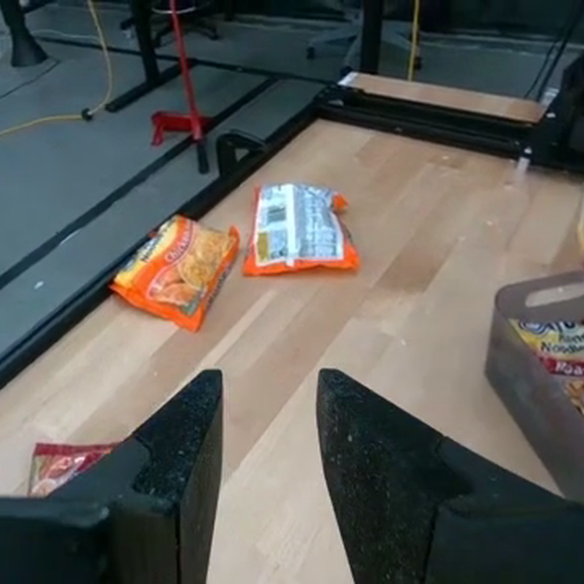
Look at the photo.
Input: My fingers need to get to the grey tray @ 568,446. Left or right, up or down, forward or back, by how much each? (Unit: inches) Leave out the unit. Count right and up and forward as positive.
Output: (+9.0, -6.4, +8.1)
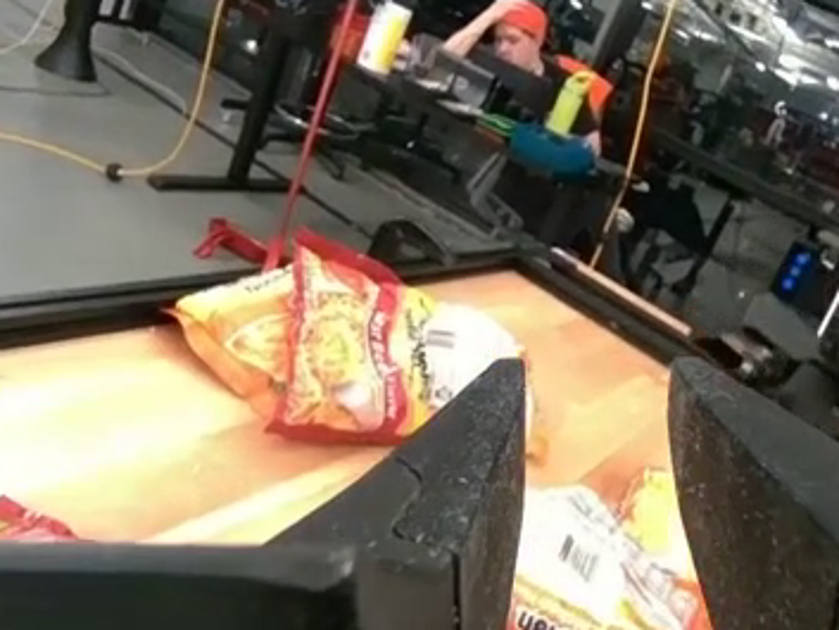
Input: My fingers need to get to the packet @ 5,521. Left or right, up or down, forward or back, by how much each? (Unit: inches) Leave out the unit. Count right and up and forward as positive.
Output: (-7.7, -5.0, +4.9)
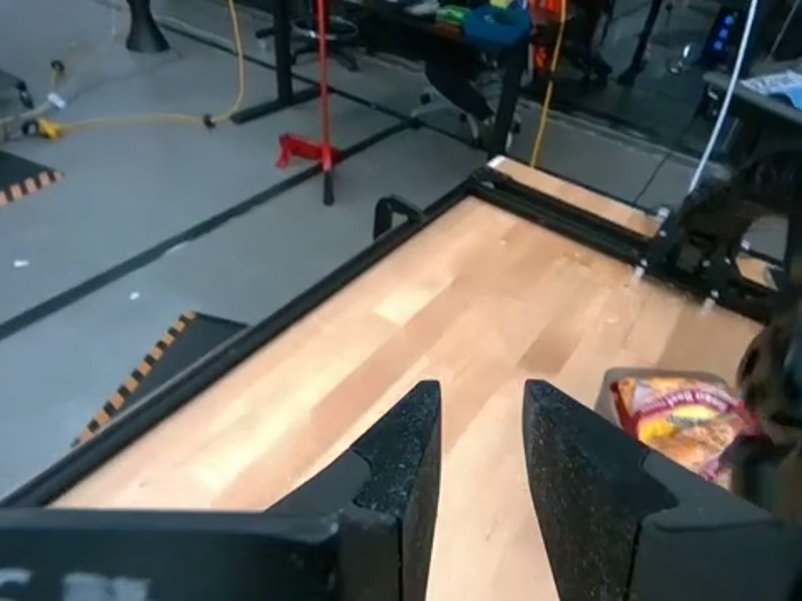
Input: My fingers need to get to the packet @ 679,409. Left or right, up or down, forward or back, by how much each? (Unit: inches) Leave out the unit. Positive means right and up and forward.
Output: (+8.6, -8.0, +13.3)
